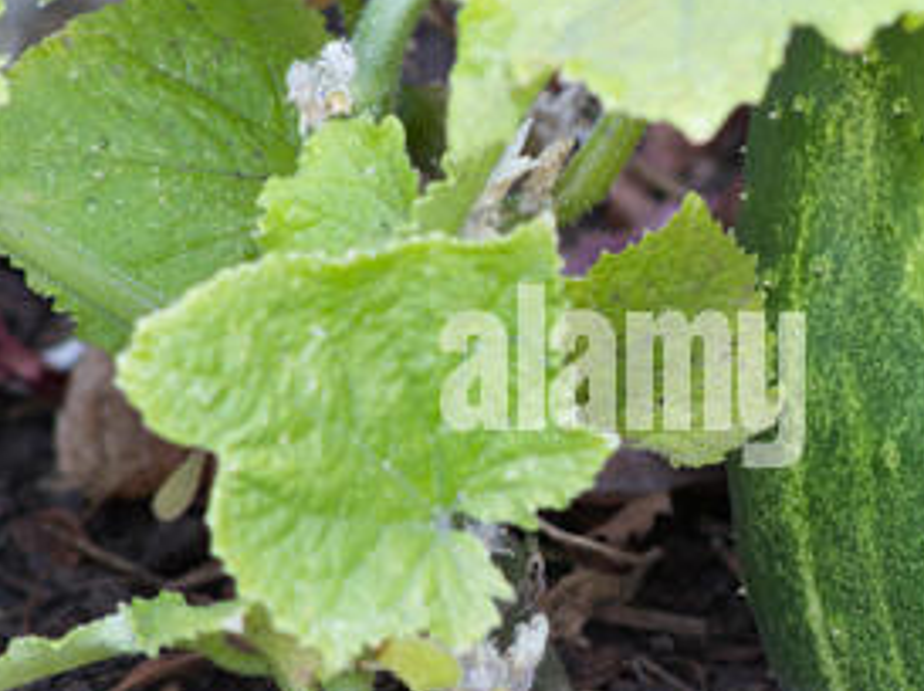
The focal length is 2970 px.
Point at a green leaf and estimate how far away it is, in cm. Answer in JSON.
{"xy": [360, 435], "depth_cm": 48.6}
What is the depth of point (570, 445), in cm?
48.8
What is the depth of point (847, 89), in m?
0.524
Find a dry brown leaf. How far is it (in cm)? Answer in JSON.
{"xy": [110, 438], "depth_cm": 65.1}
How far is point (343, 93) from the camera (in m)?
0.516
